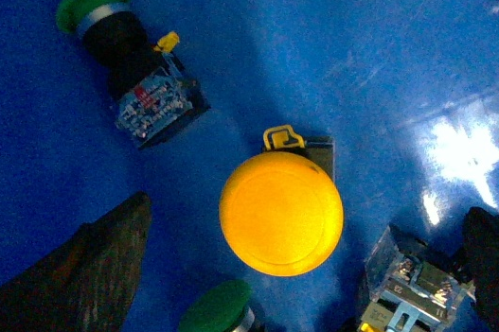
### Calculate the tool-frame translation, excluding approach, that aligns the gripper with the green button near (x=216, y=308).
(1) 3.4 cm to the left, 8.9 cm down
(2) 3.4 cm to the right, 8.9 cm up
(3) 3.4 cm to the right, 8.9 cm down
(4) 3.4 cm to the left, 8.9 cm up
(1)

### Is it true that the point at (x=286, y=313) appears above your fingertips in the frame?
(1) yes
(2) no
(2)

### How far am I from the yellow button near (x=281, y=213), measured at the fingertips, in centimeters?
0.9 cm

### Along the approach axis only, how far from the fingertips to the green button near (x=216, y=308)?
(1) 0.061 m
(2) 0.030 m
(2)

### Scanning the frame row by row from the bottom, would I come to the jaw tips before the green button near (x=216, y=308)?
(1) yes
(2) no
(2)

